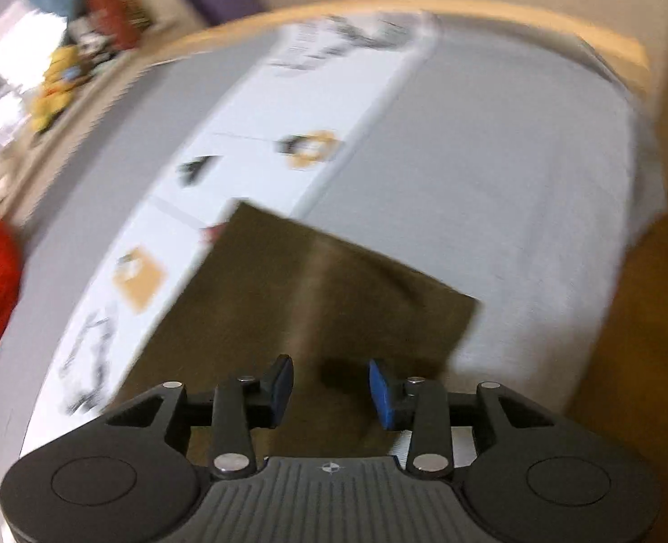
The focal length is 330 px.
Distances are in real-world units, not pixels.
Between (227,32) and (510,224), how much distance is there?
758 mm

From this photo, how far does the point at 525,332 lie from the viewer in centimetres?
18.4

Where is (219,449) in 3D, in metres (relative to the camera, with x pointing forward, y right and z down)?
(0.060, -0.023, 0.036)

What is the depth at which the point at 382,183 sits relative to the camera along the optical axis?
0.907 ft

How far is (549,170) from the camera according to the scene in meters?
0.217

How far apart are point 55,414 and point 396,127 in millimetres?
585

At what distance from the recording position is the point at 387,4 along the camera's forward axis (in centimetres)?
35.7

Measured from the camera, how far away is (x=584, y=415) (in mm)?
147

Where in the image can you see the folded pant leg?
(317, 290)

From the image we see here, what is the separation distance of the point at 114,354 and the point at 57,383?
18.1 cm

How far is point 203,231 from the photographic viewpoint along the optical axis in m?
0.354

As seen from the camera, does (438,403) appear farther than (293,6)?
No

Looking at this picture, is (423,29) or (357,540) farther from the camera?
(423,29)

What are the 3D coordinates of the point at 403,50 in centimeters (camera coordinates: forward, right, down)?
(35.1, 8.6, -27.4)

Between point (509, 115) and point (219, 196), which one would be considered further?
point (219, 196)

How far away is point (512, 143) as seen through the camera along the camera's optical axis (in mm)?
240

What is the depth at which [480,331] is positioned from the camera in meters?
0.196

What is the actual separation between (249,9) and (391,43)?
0.889m
